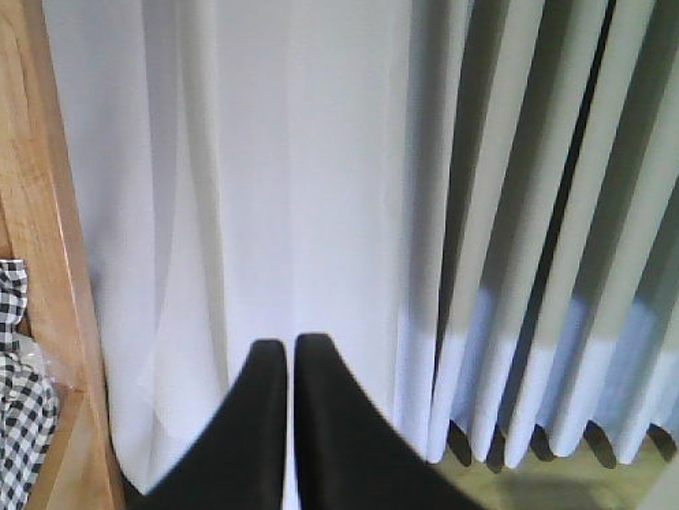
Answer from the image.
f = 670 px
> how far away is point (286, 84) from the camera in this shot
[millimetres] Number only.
789
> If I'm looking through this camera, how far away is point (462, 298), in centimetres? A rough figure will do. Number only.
107
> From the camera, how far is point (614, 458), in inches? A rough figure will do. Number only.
53
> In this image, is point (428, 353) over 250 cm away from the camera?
no
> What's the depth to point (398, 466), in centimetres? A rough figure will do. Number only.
8
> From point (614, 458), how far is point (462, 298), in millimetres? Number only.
535
